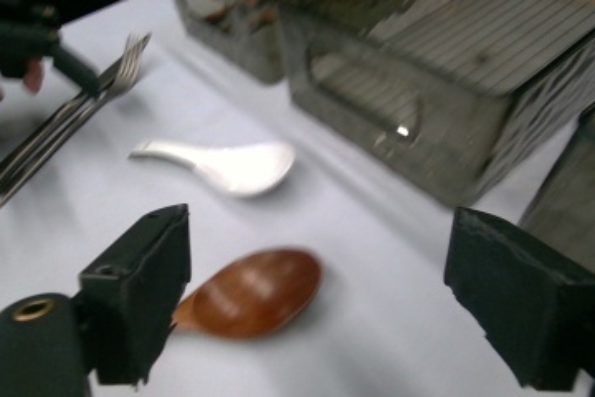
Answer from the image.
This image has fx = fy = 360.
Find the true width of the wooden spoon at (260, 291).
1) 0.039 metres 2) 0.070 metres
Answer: 1)
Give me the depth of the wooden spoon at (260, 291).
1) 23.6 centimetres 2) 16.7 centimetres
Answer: 2)
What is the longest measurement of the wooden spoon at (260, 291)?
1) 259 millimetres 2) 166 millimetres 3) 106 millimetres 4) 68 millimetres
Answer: 4)
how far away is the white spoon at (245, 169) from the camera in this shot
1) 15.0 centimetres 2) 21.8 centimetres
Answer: 2)
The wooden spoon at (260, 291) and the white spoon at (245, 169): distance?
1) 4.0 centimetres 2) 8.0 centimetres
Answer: 2)
